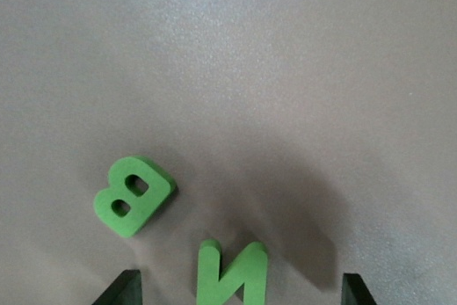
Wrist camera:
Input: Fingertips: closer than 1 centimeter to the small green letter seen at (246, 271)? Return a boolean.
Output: False
